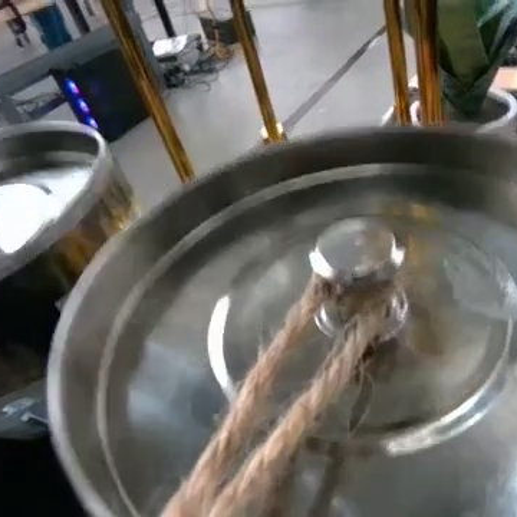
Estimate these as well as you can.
depth from camera for the small round knob near (358, 253)
I need it in millimetres.

The camera is 79 mm from the small round knob near (358, 253).

If the end effector should aim straight at the small round knob near (358, 253), what in-plane move is needed in millimetres?

Translate 5 mm left and 30 mm up.

